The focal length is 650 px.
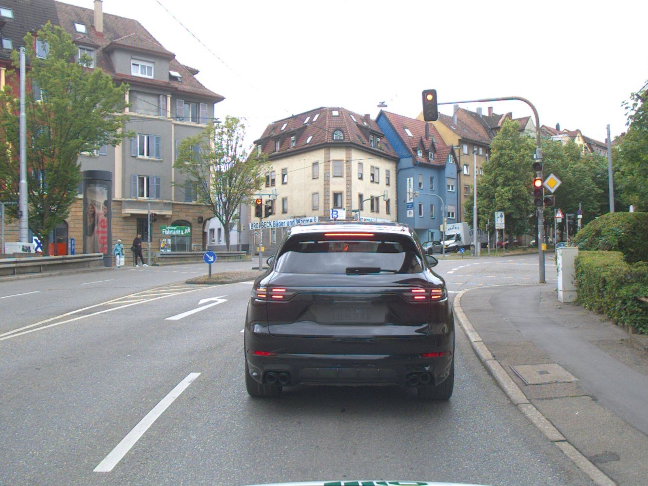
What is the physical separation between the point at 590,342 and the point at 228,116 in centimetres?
4798

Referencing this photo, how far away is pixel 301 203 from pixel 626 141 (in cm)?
5664

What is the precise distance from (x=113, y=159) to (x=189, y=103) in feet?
28.4

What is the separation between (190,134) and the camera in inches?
2250

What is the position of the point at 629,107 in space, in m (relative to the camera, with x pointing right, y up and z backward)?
(7.54, 3.17, -15.91)

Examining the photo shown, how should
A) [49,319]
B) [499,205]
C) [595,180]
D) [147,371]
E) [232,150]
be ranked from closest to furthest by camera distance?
[147,371] < [49,319] < [232,150] < [499,205] < [595,180]

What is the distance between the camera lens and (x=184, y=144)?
52144 mm

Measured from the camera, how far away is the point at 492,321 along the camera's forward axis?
35.4 feet

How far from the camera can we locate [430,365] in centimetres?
553

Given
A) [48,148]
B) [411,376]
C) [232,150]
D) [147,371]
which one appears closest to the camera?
[411,376]

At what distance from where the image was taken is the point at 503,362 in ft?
25.0

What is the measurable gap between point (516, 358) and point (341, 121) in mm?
65478

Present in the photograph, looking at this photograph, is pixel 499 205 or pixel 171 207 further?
pixel 499 205

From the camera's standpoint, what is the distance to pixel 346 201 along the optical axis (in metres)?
69.1

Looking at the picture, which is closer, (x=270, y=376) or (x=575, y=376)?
(x=270, y=376)

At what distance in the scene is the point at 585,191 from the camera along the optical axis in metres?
67.4

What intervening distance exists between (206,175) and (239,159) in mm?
9138

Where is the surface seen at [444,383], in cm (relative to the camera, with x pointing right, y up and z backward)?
(104, -115, -559)

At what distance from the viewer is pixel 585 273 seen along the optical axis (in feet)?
37.5

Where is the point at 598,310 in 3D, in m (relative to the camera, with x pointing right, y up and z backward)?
(4.66, -1.10, -10.97)

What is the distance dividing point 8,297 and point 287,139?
6112 centimetres

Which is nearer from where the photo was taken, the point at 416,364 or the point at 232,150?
the point at 416,364

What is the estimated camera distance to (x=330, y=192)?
69030 mm
